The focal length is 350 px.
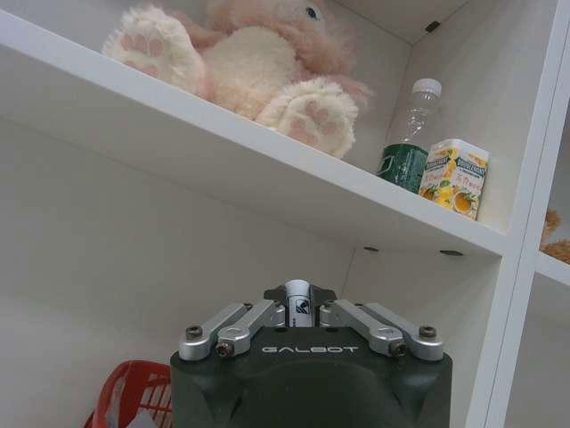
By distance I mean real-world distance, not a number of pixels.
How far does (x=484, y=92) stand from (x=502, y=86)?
22 millimetres

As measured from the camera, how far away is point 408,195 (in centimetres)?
25.5

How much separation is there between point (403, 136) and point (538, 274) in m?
0.184

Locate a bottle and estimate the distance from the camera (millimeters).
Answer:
(411, 134), 382 millimeters

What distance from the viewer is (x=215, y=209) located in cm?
44.7

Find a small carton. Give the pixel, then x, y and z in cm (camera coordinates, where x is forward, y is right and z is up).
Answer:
(456, 175), at (31.2, 15.8, 3.6)

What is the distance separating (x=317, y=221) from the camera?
0.386m

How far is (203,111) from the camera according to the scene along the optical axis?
0.213m

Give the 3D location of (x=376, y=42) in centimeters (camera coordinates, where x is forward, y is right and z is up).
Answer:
(54.2, 14.9, 27.1)

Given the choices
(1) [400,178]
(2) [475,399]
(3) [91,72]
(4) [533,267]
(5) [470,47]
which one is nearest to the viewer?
(3) [91,72]

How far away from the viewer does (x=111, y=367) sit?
398mm

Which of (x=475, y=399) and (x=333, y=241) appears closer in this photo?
(x=475, y=399)

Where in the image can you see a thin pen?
(296, 302)

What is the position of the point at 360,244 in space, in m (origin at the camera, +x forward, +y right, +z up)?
(0.451, 0.102, -0.038)

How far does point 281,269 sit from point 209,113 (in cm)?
29.3

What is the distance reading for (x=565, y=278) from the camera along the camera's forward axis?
0.987ft

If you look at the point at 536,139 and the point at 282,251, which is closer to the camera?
the point at 536,139

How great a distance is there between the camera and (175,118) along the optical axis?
8.28 inches

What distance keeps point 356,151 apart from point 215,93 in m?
0.269

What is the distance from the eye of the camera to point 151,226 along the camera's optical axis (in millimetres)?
422

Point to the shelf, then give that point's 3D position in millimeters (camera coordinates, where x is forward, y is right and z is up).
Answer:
[268, 170], at (254, -9, 33)
